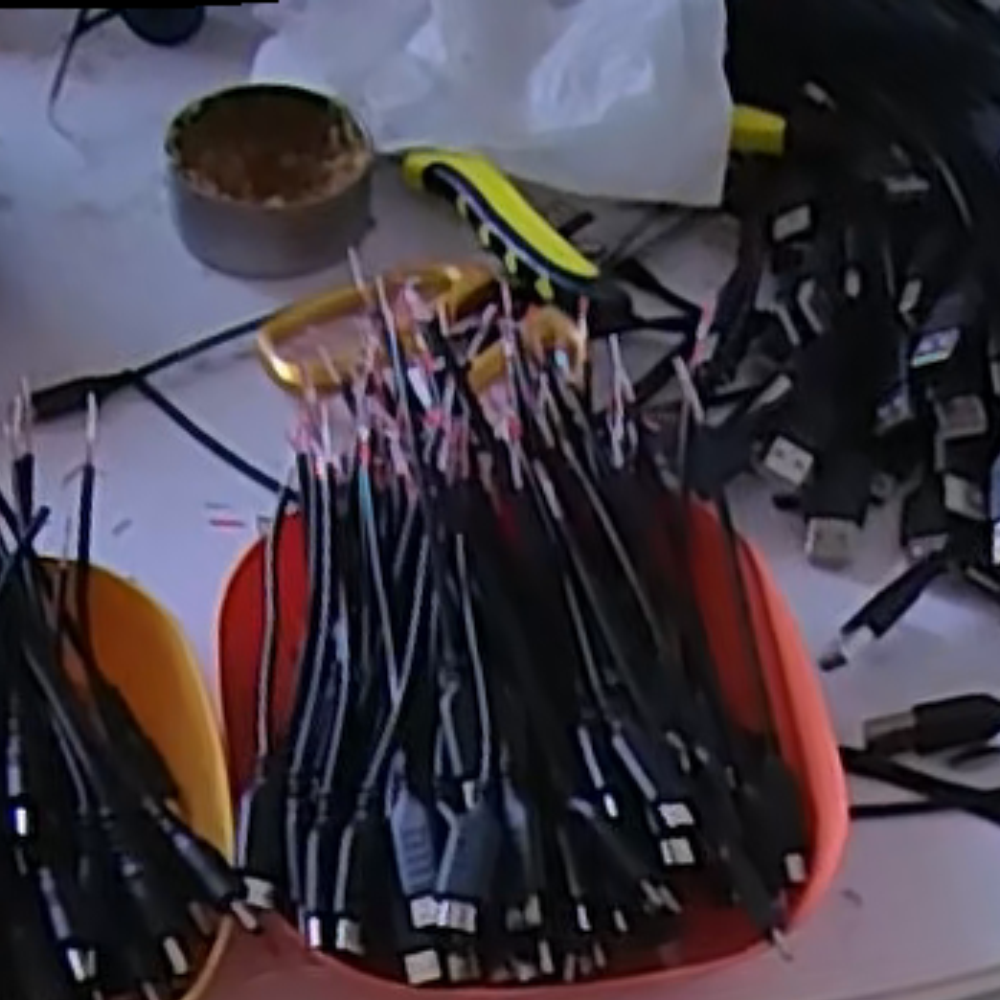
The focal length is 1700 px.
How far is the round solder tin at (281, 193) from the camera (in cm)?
53.6
